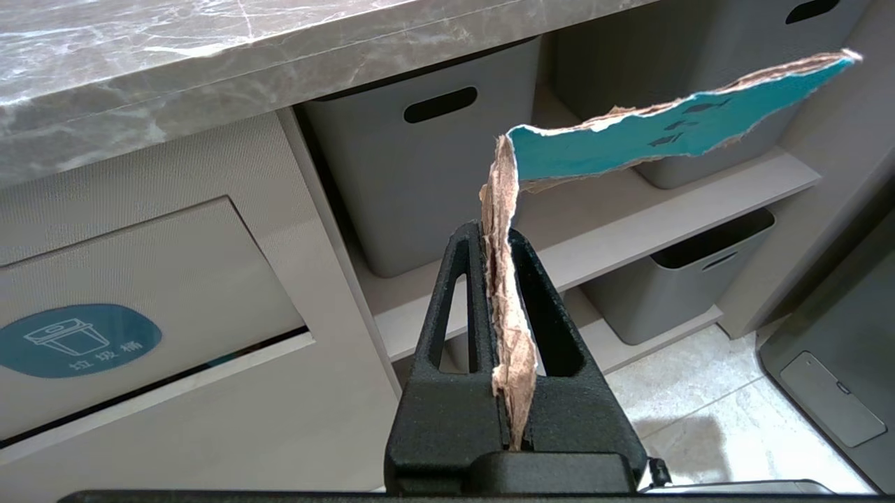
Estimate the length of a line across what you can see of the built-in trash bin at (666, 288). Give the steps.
True size ≈ 32.0 cm
Opposite edges: (604, 317), (755, 249)
Apparent size = √((755 − 604)² + (317 − 249)²) = 166 px
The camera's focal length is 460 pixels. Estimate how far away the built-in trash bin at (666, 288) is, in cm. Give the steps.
Distance = focal length × true size / apparent size = 460 × 32.0 / 166 = 88.7 cm
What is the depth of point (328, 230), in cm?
38.5
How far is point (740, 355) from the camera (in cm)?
101.5
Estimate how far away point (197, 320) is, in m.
0.406
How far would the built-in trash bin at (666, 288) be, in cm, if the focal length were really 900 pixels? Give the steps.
Distance = focal length × true size / apparent size = 900 × 32.0 / 166 = 173.5 cm
